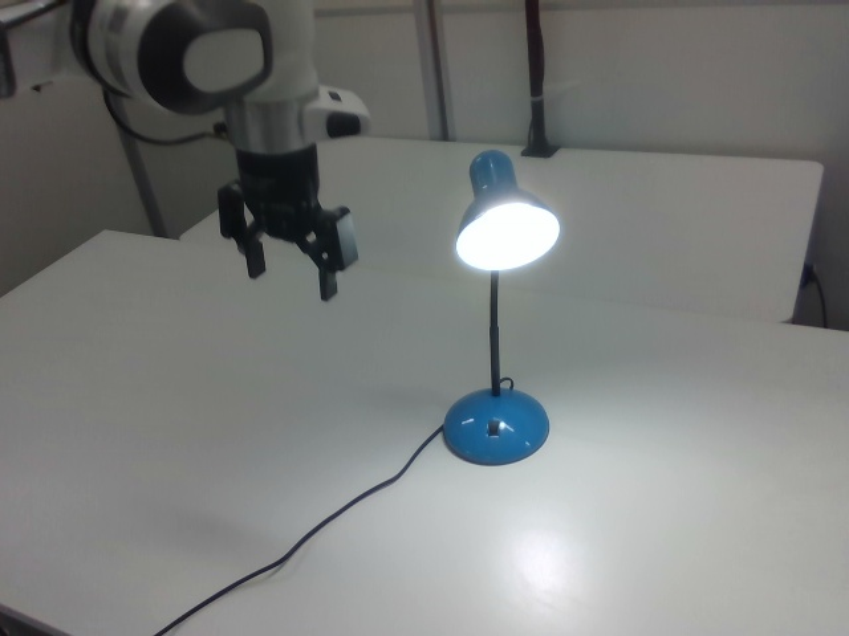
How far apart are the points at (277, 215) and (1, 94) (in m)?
0.257
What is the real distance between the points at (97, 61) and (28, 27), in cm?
5.5
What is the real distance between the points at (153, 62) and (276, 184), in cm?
17.4
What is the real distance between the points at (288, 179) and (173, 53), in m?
0.175
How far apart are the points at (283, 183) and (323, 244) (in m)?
0.082
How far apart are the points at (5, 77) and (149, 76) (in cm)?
11.9
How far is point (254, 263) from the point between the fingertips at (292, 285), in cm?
4.7
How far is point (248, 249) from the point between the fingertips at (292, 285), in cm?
5.8
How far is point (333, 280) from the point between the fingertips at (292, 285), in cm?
6.3
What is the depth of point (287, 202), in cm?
75.0
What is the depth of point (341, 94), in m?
0.746
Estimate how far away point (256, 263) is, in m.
0.854
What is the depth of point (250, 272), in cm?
85.3
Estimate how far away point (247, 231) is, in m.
0.811
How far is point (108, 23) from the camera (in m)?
0.606
